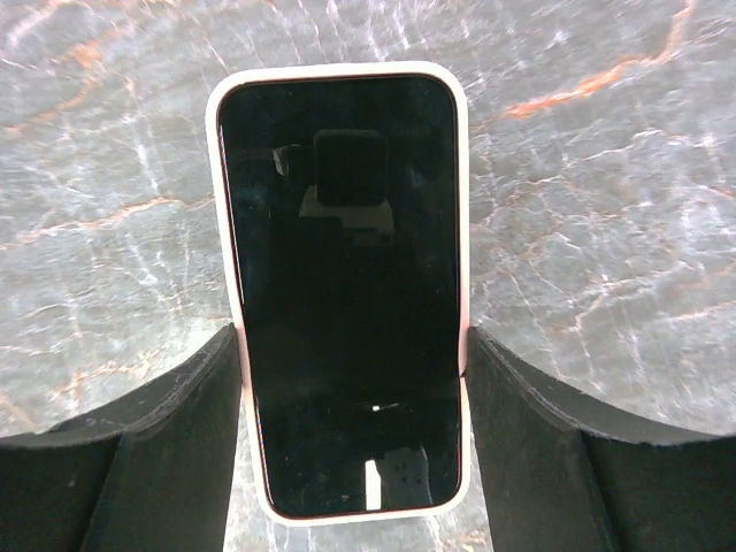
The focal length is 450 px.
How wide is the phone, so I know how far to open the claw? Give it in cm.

Approximately 7.4 cm.

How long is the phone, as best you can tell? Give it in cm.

Approximately 14.9 cm.

